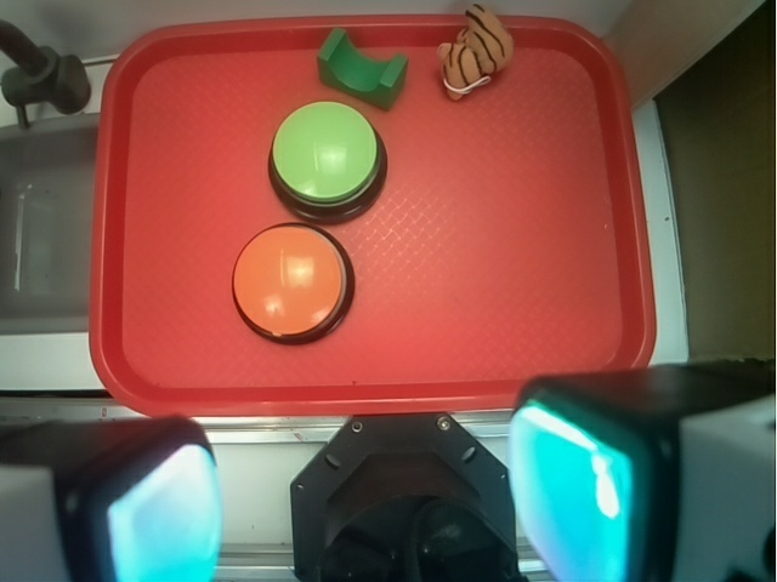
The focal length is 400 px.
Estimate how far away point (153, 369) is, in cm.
28.5
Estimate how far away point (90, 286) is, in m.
0.276
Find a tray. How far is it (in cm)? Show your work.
Position in the image: (510, 304)
Edges: (95, 220), (644, 209)
Span in the image = sqrt((644 - 95)^2 + (220 - 209)^2) = 549 px
Physical span ≈ 40.5 cm
Depth = focal length * physical span / span in the image = 400 * 40.5 / 549 = 29.5 cm
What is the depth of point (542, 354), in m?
0.292
